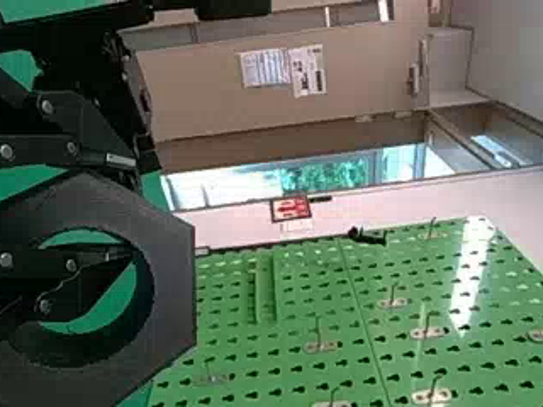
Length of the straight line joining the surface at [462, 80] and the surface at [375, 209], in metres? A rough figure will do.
1.66 m
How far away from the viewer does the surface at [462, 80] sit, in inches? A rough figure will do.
101 in
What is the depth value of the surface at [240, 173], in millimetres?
3526 mm
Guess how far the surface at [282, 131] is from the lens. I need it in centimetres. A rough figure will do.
270 cm
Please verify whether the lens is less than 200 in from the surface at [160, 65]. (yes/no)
yes
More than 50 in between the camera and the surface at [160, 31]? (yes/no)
yes
